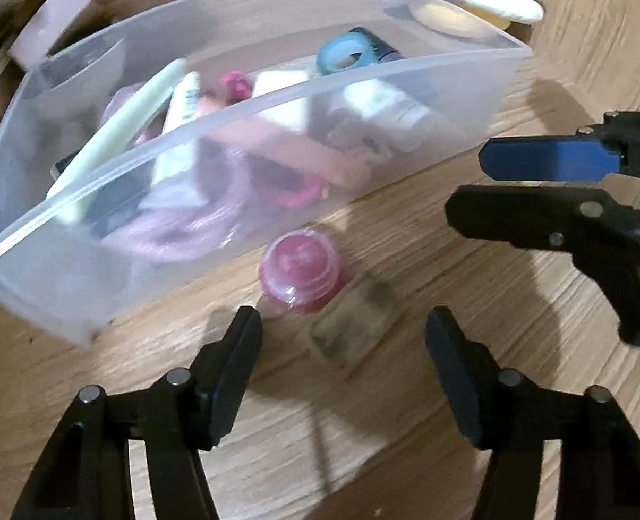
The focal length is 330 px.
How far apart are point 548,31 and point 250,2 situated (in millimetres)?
328

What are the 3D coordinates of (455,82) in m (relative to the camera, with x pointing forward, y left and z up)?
(0.113, -0.056, 0.074)

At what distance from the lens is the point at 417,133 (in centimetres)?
13.5

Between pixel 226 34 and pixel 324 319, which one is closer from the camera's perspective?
pixel 324 319

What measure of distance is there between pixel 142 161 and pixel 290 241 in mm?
72

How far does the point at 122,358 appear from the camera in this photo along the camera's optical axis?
0.396ft

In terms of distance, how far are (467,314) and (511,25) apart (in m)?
0.38

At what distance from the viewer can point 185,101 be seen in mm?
123

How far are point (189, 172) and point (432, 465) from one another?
131mm

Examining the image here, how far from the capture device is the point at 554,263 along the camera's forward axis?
139 mm

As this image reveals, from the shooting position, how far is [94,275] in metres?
0.10

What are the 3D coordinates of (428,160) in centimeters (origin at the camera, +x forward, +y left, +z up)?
(16.4, -5.9, 5.3)

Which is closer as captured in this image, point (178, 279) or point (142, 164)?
point (142, 164)

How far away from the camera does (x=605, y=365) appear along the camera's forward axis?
0.11m

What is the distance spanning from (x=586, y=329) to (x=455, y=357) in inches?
3.88

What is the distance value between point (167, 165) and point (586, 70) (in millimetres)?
401

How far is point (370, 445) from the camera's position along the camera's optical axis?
0.348ft

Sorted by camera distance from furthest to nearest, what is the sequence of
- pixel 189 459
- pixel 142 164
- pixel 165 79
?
pixel 165 79 → pixel 142 164 → pixel 189 459

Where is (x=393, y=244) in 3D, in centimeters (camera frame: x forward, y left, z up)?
(14.7, -3.4, 0.7)

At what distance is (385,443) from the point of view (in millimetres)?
106

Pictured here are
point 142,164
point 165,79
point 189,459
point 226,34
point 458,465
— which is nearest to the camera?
point 189,459

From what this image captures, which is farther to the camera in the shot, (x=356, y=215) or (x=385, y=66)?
(x=356, y=215)

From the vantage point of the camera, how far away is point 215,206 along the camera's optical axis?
0.357 feet
